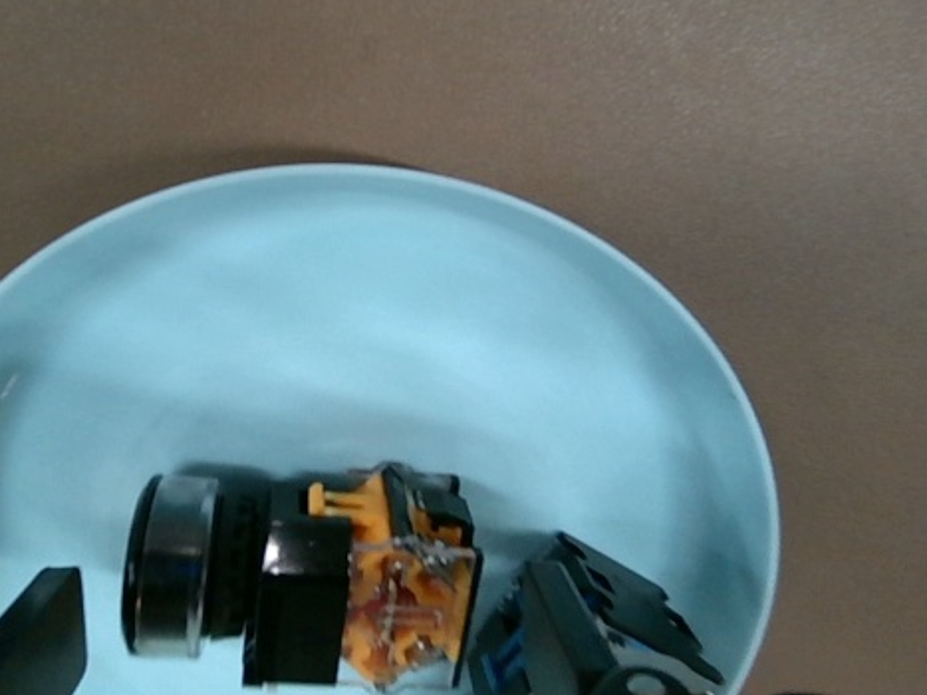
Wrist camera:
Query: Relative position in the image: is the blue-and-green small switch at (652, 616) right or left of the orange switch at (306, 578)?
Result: right
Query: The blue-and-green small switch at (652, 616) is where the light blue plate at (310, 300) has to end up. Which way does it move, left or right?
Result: right
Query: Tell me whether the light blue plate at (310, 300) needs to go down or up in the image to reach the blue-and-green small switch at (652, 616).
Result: down
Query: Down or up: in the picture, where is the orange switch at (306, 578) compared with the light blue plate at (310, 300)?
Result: down
